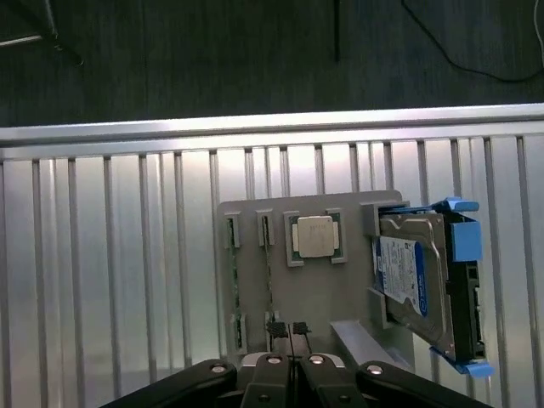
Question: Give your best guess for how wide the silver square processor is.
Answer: 44 mm

